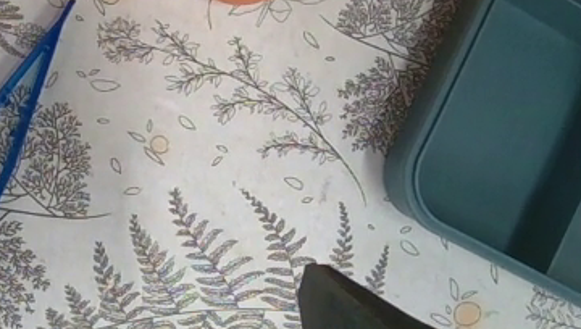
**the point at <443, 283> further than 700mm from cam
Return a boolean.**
False

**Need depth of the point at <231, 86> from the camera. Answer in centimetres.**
28.5cm.

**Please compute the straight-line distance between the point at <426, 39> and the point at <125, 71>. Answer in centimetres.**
13.0cm.

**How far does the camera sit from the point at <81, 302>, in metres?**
0.266m.

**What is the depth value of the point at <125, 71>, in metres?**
0.270m.

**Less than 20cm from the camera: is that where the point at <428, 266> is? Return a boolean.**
False

